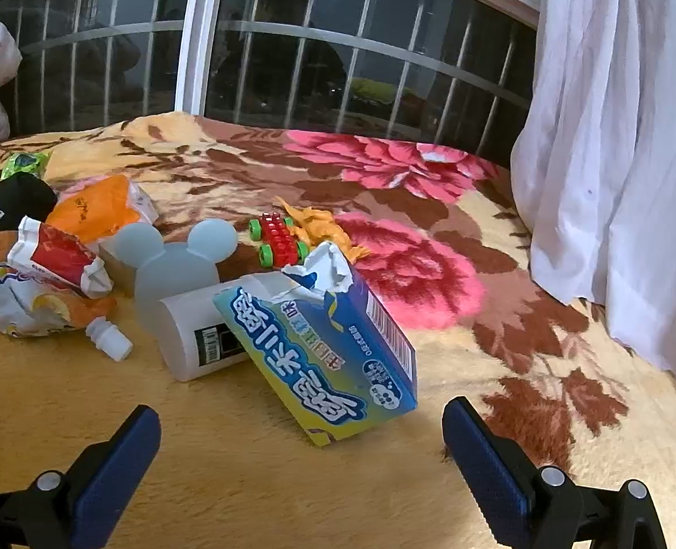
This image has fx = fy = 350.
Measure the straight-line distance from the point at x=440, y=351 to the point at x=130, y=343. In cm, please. 21.2 centimetres.
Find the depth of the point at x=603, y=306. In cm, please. 40.6 centimetres.
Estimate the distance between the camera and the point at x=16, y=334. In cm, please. 14.1 centimetres.
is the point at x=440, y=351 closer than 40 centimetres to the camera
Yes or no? Yes.
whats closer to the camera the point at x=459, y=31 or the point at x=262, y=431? The point at x=262, y=431.
